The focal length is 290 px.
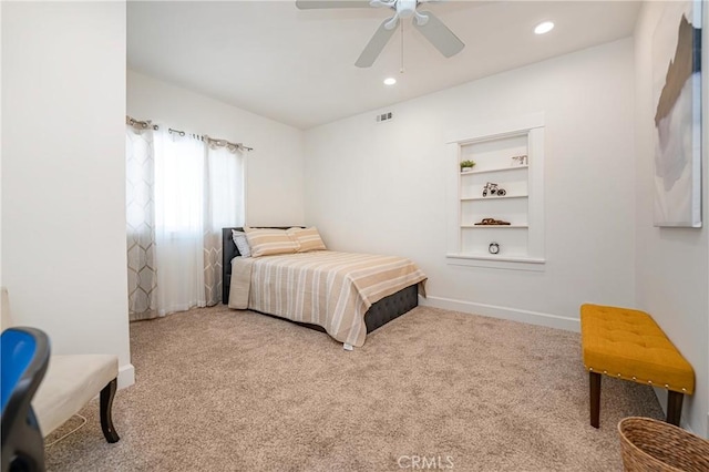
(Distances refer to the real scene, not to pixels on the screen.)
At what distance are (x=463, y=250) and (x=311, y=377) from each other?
2.32m

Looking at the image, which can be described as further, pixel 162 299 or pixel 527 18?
pixel 162 299

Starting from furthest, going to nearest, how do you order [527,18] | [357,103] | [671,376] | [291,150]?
1. [291,150]
2. [357,103]
3. [527,18]
4. [671,376]

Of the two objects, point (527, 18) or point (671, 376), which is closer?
point (671, 376)

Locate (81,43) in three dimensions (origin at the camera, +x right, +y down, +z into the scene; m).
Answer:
(-1.53, -1.07, 1.61)

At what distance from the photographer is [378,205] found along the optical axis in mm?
4047

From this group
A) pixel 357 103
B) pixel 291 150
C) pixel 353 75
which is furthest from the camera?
pixel 291 150

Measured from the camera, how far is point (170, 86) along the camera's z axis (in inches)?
129

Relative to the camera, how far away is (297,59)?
2766mm

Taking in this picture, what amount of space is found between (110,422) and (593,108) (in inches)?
162

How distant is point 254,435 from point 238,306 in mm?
2179

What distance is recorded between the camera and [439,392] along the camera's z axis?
176 centimetres

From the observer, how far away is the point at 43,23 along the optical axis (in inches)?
58.6

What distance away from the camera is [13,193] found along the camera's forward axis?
142 cm

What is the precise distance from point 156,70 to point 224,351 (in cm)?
289

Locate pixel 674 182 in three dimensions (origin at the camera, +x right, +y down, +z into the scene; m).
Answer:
(1.58, -0.27, 1.42)

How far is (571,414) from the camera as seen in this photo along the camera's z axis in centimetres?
154

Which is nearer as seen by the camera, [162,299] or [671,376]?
[671,376]

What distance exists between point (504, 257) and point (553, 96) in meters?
1.65

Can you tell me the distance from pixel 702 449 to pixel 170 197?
4.20 meters

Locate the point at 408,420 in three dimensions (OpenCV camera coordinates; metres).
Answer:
(0.28, 0.97, 1.51)

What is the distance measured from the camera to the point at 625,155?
2516 millimetres

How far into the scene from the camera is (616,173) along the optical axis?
2555 millimetres
